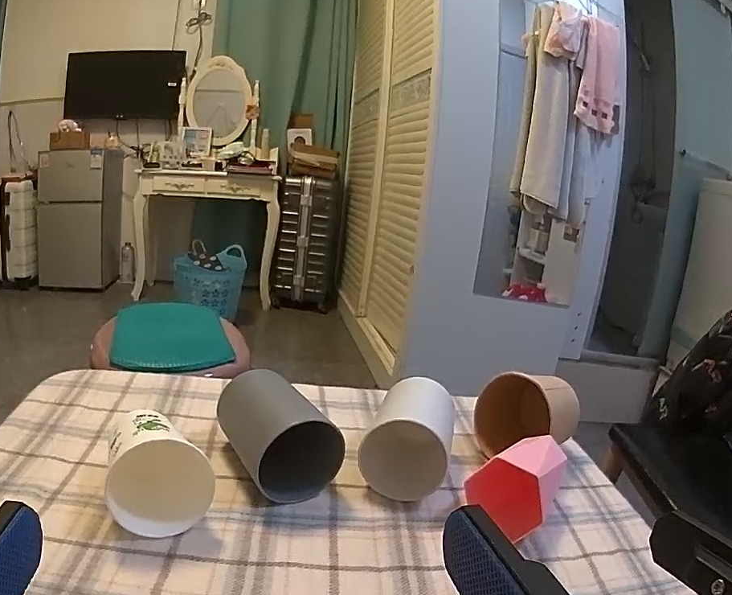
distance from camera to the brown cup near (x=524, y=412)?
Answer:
approximately 50.7 cm
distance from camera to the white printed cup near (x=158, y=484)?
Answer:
approximately 27.1 cm
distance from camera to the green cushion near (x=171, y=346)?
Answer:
approximately 70.2 cm
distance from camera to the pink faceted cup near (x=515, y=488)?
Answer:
approximately 32.4 cm
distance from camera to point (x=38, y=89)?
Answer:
approximately 242.6 cm
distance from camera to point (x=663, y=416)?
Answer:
approximately 86.1 cm
